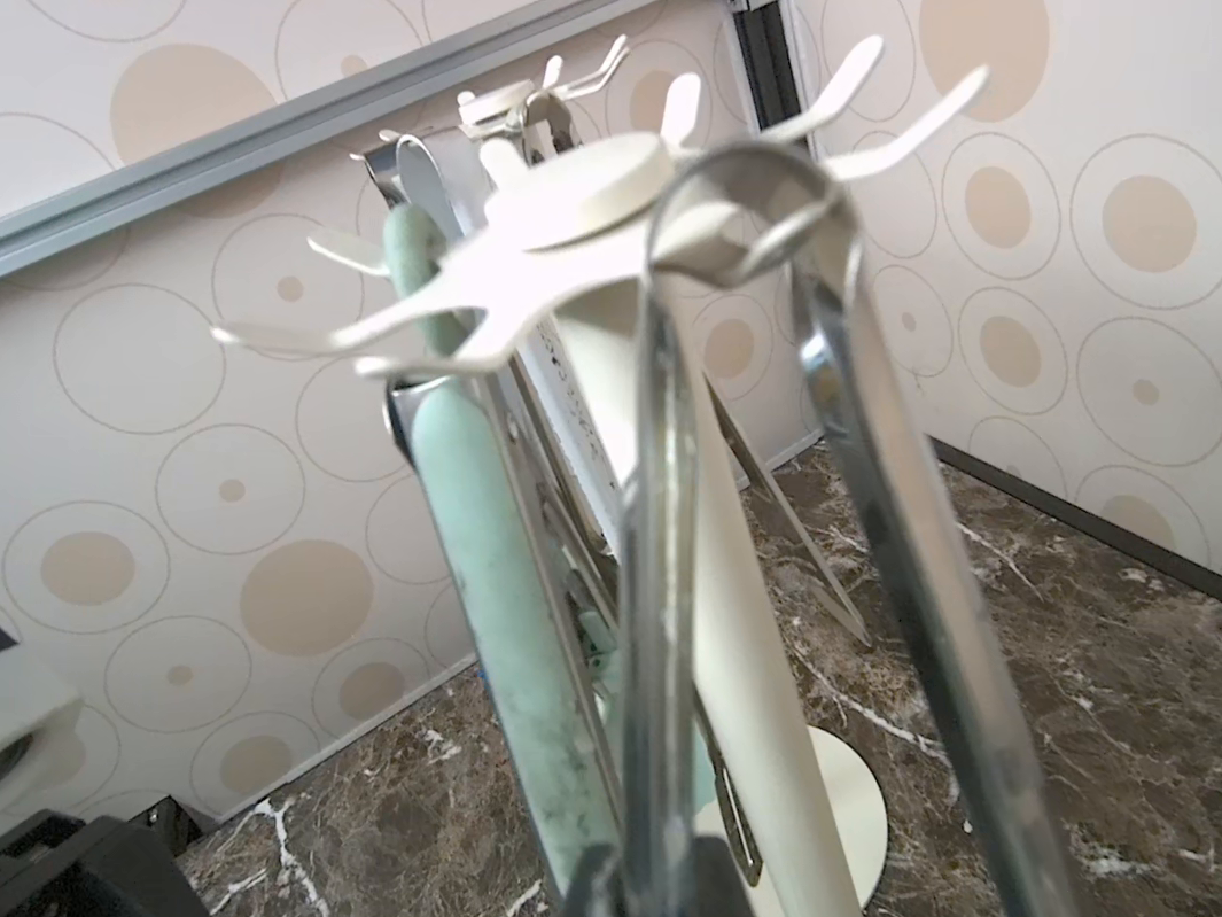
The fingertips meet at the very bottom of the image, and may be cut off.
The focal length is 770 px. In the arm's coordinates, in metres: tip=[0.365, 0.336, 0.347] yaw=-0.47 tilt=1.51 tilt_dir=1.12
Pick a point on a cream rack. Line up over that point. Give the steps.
Cream rack: at (606, 200)
Going straight down, the gripper lands at: (658, 881)
Error right in the picture ≈ 0.014 m (measured parallel to the ground, though from here the point appears left of the landing spot)
Error up in the picture ≈ 0.042 m
Picture right, in the arm's axes = (cos(yaw), sin(yaw)) = (cos(-0.47), sin(-0.47)) = (0.892, -0.453)
Picture up, in the arm's axes = (-sin(yaw), cos(yaw)) = (0.453, 0.892)
Move = error right × picture right + error up × picture up = 0.014 × (0.892, -0.453) + 0.042 × (0.453, 0.892) = (0.032, 0.031) m
Goal = tip + move = (0.365, 0.336) + (0.032, 0.031) = (0.397, 0.367) m
Distance to move = √(0.032² + 0.031²) = 0.045 m
Lined up already (within 0.02 m)? 0.045 ≥ 0.02, so no
